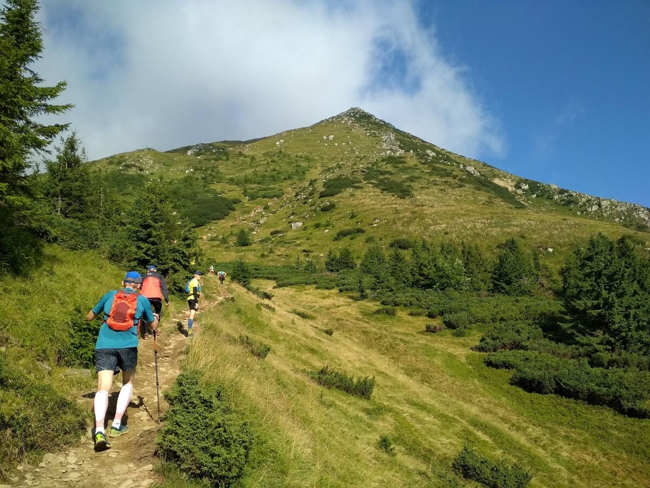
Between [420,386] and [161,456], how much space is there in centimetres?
1763

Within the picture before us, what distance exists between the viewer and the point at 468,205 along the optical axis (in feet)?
255

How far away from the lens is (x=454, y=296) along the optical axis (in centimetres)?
4025

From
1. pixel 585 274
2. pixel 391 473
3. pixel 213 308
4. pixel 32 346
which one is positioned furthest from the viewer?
pixel 585 274

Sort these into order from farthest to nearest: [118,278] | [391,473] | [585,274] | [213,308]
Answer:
[585,274] → [213,308] → [118,278] → [391,473]

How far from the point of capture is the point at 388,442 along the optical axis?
37.4 feet

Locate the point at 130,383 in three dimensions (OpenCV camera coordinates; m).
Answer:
(-3.02, 2.16, 5.69)

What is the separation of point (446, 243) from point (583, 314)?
34923 mm

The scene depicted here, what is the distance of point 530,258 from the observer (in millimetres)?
53656

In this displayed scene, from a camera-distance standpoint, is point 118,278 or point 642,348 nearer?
point 118,278

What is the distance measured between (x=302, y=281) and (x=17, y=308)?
139 feet

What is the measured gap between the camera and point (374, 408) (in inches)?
587

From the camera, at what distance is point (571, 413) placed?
18156 millimetres

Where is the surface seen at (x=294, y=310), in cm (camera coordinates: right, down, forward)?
(-281, 610, 3366)

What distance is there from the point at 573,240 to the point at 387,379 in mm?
53159

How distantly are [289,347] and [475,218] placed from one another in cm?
5889

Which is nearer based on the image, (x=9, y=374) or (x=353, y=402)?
(x=9, y=374)

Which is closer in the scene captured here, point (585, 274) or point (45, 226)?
point (45, 226)

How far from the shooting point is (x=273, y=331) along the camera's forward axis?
68.4 ft

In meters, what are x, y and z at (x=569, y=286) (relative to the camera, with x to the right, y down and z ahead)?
(21.66, 3.73, 32.50)

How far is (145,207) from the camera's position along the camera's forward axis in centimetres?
1881

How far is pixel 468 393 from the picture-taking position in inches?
809

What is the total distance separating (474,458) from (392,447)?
10.4 feet
